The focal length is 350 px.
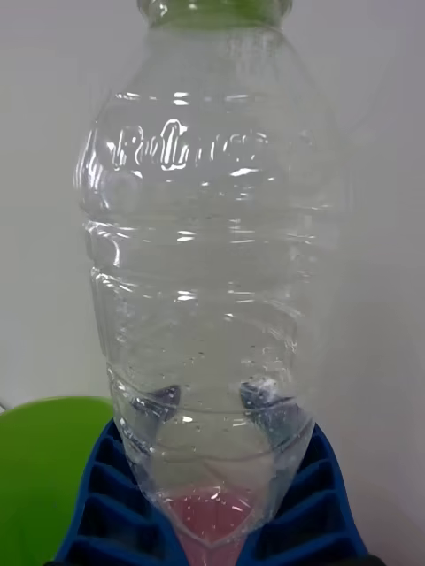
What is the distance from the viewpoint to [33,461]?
0.338 metres

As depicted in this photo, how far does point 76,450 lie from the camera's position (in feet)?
1.136

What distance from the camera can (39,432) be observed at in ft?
1.088

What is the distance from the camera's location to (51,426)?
13.09 inches

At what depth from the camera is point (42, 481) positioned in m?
0.349

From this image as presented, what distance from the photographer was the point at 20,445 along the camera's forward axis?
0.326 m
